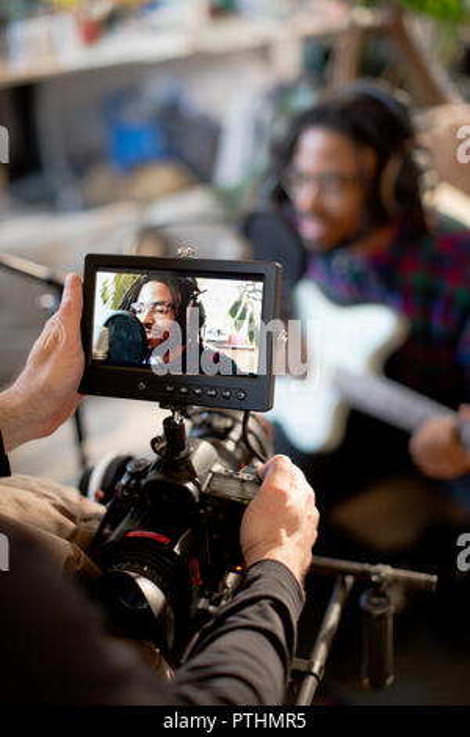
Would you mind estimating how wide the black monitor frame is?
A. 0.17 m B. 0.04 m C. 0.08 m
A
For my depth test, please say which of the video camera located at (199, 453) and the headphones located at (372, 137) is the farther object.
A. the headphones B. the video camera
A
